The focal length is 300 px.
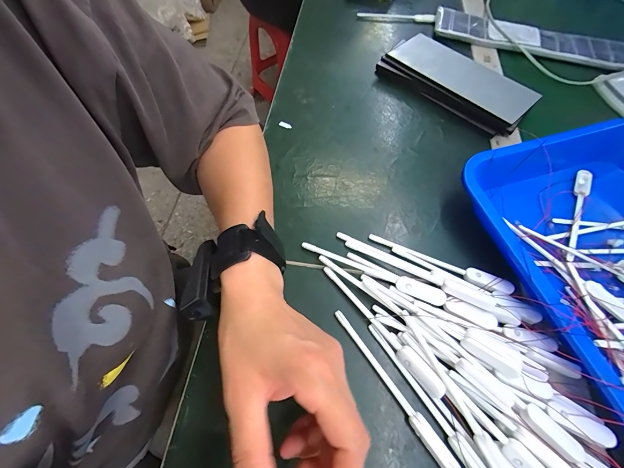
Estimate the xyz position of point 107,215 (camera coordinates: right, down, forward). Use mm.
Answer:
(-145, -13, 214)

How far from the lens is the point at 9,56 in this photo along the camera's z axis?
6.00 inches

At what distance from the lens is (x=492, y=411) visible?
0.237m

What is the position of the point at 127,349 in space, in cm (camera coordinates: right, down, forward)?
(-15.0, 9.4, 24.6)

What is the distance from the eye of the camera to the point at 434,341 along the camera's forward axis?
0.261 meters

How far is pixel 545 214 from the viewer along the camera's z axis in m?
0.337

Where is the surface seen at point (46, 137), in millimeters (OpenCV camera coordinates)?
(-151, -55, 172)

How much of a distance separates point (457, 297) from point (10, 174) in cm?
32.5

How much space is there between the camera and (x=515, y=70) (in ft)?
1.661

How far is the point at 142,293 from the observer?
24.8 cm

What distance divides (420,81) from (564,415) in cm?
40.8

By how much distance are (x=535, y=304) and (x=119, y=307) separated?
337 millimetres

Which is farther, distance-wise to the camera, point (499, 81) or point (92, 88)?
point (499, 81)

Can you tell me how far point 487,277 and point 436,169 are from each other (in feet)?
0.487

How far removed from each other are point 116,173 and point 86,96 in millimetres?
51

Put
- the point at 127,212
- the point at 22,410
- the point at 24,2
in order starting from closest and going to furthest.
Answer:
the point at 24,2, the point at 22,410, the point at 127,212

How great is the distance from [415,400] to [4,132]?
0.324m

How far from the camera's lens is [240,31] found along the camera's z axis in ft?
6.186

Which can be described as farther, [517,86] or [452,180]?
[517,86]

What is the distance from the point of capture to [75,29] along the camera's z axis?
0.172 meters

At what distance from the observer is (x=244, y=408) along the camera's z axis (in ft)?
0.565

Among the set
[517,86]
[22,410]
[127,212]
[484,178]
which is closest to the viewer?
[22,410]

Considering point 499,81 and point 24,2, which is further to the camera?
point 499,81
